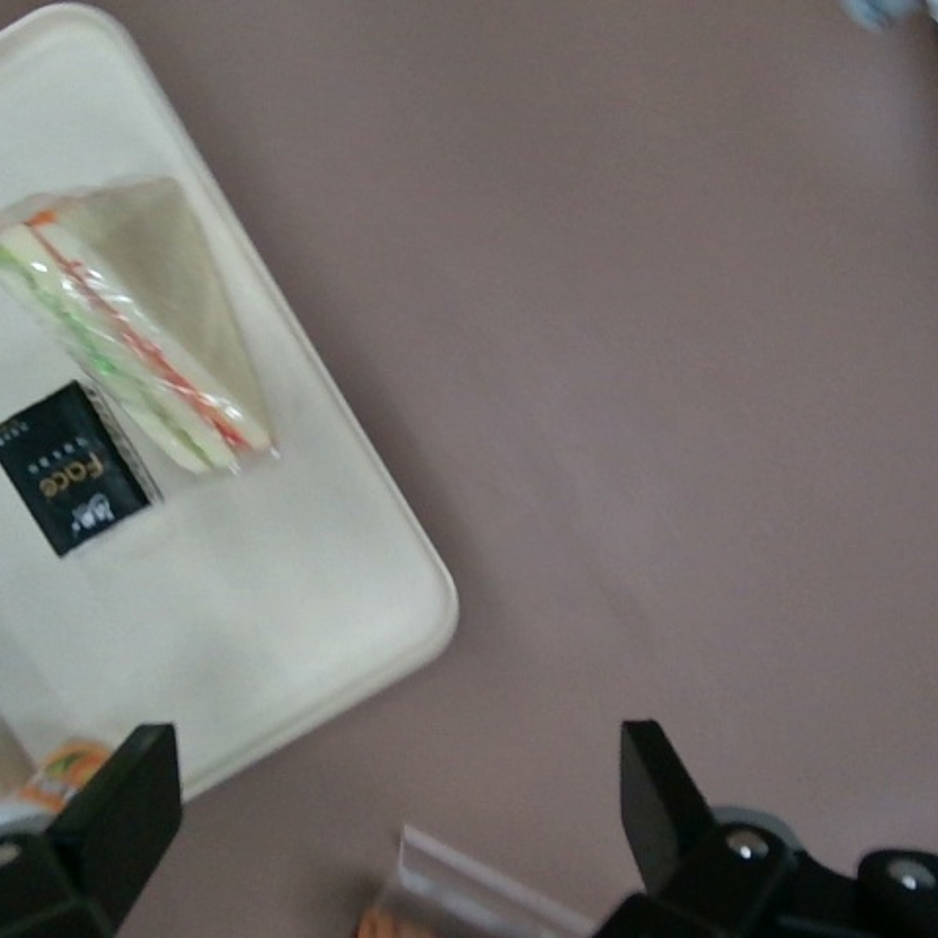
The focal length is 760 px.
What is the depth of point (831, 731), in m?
0.417
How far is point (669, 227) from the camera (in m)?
0.397
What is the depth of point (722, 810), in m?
0.415
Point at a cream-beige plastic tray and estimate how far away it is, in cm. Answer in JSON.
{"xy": [272, 626], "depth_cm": 40.2}
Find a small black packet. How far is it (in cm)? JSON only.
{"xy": [65, 469], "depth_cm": 36.6}
